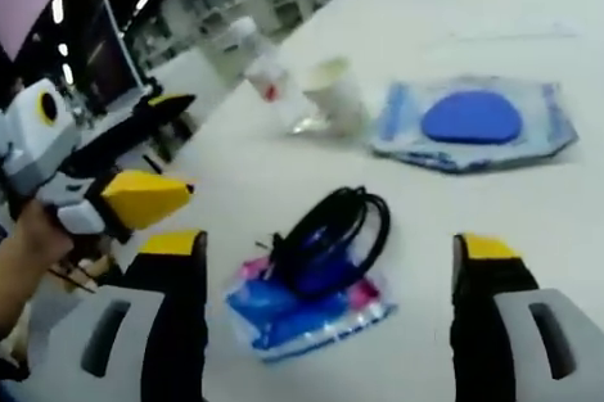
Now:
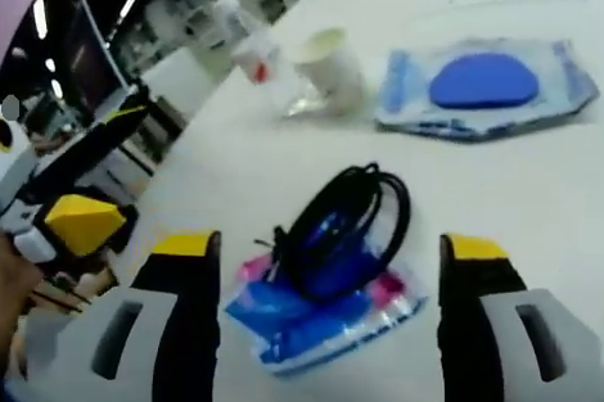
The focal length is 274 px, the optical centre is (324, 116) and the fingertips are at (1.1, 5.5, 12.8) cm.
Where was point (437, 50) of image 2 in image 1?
[433, 85]
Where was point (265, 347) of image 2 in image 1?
[256, 335]
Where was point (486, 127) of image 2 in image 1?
[467, 162]
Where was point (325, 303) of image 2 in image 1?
[311, 301]
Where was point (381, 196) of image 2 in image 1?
[366, 213]
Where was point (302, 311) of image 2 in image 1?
[291, 306]
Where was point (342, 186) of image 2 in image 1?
[334, 203]
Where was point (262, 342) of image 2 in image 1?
[254, 331]
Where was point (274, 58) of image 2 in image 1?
[283, 80]
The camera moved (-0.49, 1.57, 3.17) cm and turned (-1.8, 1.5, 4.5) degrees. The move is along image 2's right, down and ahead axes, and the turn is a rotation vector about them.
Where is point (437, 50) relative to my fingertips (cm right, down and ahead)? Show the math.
Match in image 1: (433, 85)
Lens distortion: too large to triangulate
Depth by eye: about 28.9 cm
Right of the camera: about 13.0 cm
Down from the camera: about -7.5 cm
Offset = (right, down, depth) - fingertips = (13.0, -7.5, 28.9) - (1.1, 5.5, 12.8) = (11.9, -13.0, 16.1) cm
Is that point where the fingertips would close? no
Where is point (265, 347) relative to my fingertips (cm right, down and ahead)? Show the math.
Match in image 1: (256, 335)
Lens distortion: too large to triangulate
Depth by eye: about 14.2 cm
Right of the camera: about -4.3 cm
Down from the camera: about 16.9 cm
Offset = (right, down, depth) - fingertips = (-4.3, 16.9, 14.2) - (1.1, 5.5, 12.8) = (-5.4, 11.4, 1.4) cm
Is that point where the fingertips would close? no
